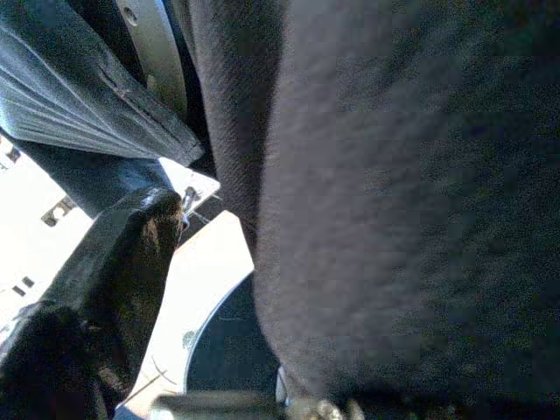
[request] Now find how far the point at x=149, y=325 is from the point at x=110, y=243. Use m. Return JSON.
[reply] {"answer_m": 0.020}
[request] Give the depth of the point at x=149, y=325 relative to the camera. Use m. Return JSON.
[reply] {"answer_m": 0.073}
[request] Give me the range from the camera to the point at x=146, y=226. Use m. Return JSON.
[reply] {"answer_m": 0.075}
